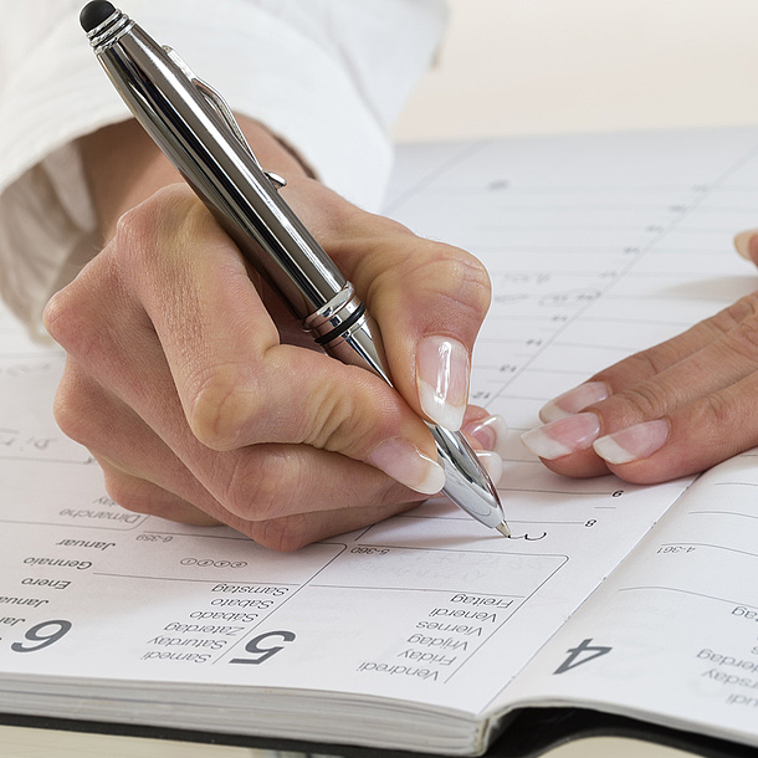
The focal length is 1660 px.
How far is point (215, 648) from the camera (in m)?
0.32
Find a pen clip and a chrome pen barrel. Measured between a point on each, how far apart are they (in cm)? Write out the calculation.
Pen clip: at (221, 113), depth ≈ 34.9 cm
Chrome pen barrel: at (215, 165), depth ≈ 32.9 cm
Offset across the image ≈ 1.4 cm
Depth offset = 34.9 - 32.9 = 2.0 cm
Total distance = sqrt(offset across the image^2 + depth offset^2) = sqrt(1.4^2 + 2.0^2) = 2.4 cm
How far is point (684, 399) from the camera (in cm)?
39.2
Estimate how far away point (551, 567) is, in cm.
33.9
